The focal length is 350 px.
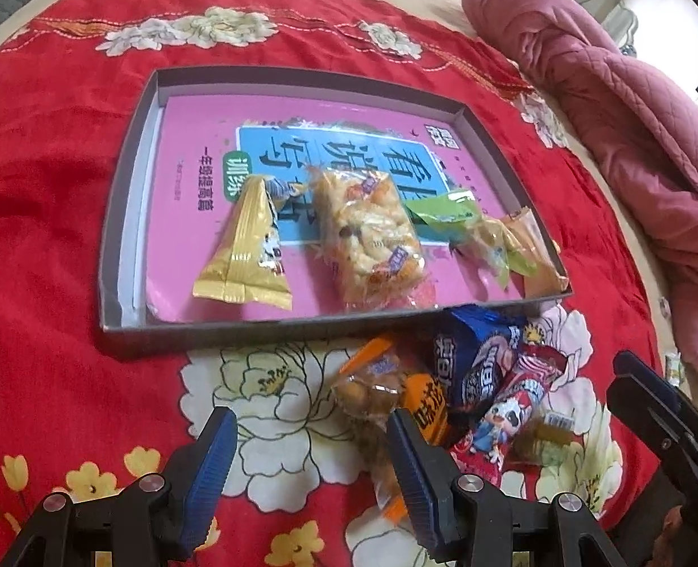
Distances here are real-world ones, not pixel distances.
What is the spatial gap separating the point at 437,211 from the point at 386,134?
0.095 metres

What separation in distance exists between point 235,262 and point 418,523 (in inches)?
4.56

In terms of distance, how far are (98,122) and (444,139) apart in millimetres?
309

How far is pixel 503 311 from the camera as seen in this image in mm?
203

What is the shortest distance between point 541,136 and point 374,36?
28.6 cm

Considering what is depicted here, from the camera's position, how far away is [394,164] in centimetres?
27.2

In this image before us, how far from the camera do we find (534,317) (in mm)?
248

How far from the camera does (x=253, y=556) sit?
11.6 centimetres

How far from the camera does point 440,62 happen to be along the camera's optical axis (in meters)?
0.414

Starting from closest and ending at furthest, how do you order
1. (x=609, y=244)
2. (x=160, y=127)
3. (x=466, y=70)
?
(x=160, y=127), (x=609, y=244), (x=466, y=70)

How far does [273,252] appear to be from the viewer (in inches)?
5.81

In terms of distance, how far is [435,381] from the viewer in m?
0.166

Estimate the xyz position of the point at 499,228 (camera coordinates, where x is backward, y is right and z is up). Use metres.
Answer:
(-0.229, 0.107, 0.041)

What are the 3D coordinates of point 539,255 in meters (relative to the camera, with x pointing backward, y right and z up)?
(-0.239, 0.146, 0.025)

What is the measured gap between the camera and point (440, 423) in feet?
0.499

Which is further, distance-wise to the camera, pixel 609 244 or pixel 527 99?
pixel 527 99

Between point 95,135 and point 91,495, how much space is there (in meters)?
0.233

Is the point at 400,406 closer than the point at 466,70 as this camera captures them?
Yes

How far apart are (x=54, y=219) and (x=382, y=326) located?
0.213 m

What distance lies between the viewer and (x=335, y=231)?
0.187 metres

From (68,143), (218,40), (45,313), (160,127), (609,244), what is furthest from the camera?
(609,244)

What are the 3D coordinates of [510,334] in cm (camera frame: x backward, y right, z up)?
(-18.4, 9.3, -2.7)

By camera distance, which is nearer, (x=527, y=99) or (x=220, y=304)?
(x=220, y=304)
